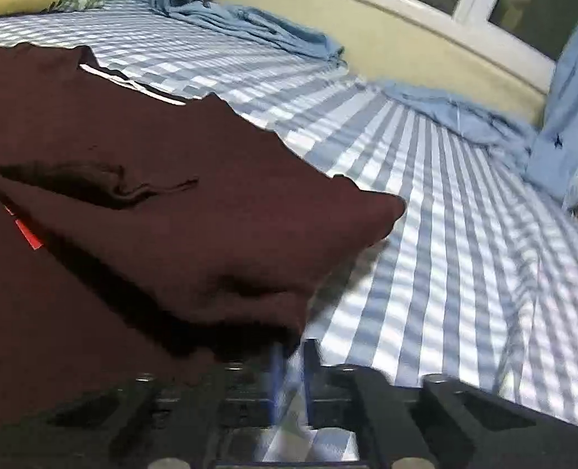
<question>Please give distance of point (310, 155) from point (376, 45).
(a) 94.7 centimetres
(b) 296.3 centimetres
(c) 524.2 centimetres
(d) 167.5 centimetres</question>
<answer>a</answer>
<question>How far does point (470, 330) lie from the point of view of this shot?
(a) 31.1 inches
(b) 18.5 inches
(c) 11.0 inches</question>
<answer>c</answer>
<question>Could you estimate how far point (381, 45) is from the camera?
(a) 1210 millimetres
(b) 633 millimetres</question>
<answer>a</answer>
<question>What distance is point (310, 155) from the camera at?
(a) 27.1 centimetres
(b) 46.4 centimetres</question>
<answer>b</answer>
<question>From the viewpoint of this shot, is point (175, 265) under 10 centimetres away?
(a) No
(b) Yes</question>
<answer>a</answer>
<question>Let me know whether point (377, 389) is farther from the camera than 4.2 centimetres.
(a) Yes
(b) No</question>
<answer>a</answer>
